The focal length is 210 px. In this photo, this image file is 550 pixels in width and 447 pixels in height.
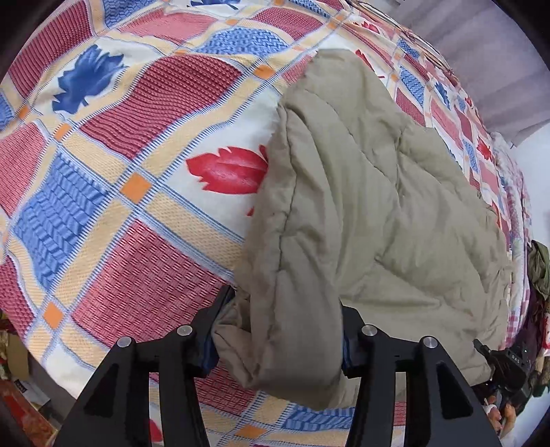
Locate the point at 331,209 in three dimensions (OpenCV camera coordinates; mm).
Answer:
(25, -12, 97)

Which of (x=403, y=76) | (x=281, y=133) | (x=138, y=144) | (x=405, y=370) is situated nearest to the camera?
(x=405, y=370)

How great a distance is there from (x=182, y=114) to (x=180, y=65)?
70 mm

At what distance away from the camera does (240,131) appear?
16.6 centimetres

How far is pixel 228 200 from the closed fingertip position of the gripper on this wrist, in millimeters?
73

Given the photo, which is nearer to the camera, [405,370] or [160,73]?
[405,370]

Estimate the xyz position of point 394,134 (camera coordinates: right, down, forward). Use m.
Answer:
(0.103, -0.088, 0.151)

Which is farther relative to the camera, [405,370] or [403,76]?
[403,76]

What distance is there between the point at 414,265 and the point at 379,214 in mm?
47

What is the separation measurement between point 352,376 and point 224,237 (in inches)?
4.65

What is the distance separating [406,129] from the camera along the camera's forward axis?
6.20 inches

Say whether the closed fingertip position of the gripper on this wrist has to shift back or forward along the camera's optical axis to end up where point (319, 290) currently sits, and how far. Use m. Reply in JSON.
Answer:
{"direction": "back", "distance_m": 0.050}

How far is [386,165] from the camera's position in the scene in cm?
13.9

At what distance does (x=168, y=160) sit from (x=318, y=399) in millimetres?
175

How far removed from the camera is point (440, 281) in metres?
0.130

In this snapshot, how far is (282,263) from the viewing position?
0.282 feet

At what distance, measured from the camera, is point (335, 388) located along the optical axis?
0.070 metres

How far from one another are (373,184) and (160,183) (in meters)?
0.148

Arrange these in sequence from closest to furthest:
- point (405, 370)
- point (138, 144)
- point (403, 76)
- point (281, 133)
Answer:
point (405, 370) → point (281, 133) → point (138, 144) → point (403, 76)

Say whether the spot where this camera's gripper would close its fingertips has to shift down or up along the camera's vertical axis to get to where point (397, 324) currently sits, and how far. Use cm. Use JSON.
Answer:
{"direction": "down", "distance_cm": 2.9}

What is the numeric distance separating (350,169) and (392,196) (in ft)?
0.143

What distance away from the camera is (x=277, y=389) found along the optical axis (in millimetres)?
75

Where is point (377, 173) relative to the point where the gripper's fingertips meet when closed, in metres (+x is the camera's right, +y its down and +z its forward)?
(0.069, -0.077, 0.001)

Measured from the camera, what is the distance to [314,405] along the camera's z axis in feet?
0.254

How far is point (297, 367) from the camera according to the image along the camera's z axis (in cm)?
7.0

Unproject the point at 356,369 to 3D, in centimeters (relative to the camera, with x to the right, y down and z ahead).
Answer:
(3.0, 5.1, 6.5)
